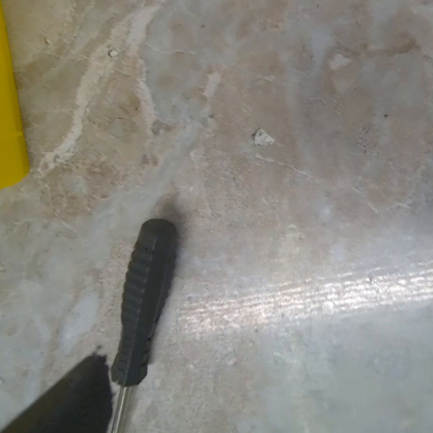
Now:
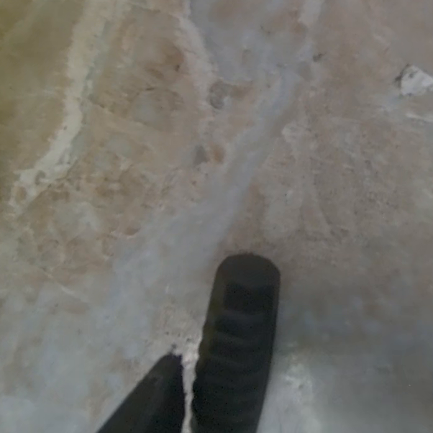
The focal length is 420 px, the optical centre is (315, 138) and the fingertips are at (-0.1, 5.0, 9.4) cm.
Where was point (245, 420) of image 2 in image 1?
[146, 303]
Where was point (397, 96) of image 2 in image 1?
[252, 144]
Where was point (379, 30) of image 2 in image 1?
[245, 106]
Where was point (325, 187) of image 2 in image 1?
[210, 188]
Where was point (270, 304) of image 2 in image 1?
[170, 245]
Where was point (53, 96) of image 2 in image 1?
[67, 113]
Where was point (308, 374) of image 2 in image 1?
[194, 292]
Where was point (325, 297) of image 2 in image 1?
[206, 250]
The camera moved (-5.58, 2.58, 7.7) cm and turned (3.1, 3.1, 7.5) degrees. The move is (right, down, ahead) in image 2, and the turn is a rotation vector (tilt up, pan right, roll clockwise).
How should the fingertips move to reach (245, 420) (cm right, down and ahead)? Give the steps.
Match in image 1: (146, 303)
Lens distortion: small
Corrected for the turn = (146, 303) rotated by (-3.1, -3.1, -7.5) degrees = (140, 357)
Parallax in x = 140 - 245 = -105 px
Pixels from centre = 140 - 315 = -175 px
Depth = (focal length * move right - pixels from centre * move ahead) / parallax = (420 * (-5.58) - (-175) * 7.7) / (-105) = (-2343.6 - (-1347.5)) / (-105) = -996.1 / (-105) = 9.5 cm
Right of the camera ≈ -1.6 cm
Down from the camera ≈ 5.9 cm
From the fingertips = (right, down, depth) - fingertips = (-1.6, 5.9, 9.5) - (-0.1, 5.0, 9.4) = (-1.5, 0.9, 0.1) cm
Between the fingers? yes
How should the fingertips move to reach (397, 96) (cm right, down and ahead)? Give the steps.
Match in image 1: (252, 144)
Lens distortion: small
Corrected for the turn = (252, 144) rotated by (-3.1, -3.1, -7.5) degrees = (231, 177)
Parallax in x = 231 - 397 = -166 px
Pixels from centre = 231 - 315 = -84 px
Depth = (focal length * move right - pixels from centre * move ahead) / parallax = (420 * (-5.58) - (-84) * 7.7) / (-166) = (-2343.6 - (-646.8)) / (-166) = -1696.8 / (-166) = 10.2 cm
Right of the camera = (x - centre x) * depth / focal length = (397 - 315) * 10.2 / 420 = 2.0 cm
Down from the camera = (y - centre y) * depth / focal length = (96 - 138) * 10.2 / 420 = -1.0 cm
From the fingertips = (right, down, depth) - fingertips = (2.0, -1.0, 10.2) - (-0.1, 5.0, 9.4) = (2.1, -6.0, 0.8) cm
Between the fingers? no
